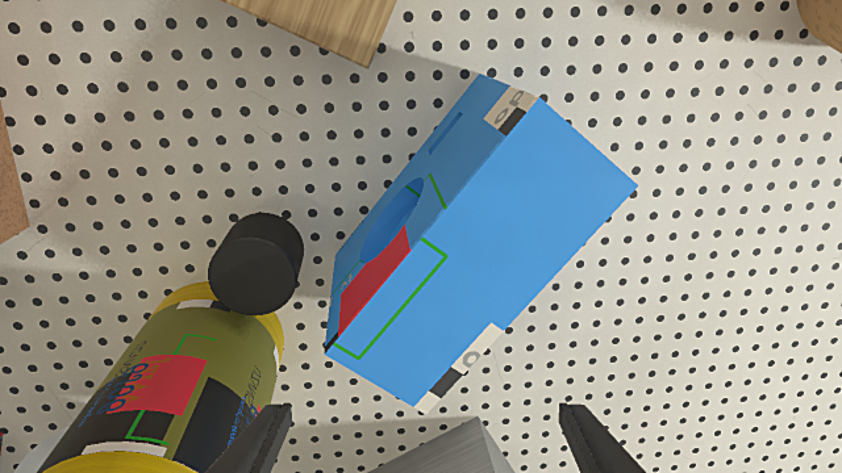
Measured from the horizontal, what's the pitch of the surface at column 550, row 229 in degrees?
0
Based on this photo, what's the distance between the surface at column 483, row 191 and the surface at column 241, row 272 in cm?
9.0
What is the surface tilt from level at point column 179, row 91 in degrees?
0
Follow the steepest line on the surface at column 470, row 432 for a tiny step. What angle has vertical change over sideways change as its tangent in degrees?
90
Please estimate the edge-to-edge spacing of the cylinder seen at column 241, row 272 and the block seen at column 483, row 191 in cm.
1.2
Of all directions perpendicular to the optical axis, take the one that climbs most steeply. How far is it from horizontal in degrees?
22
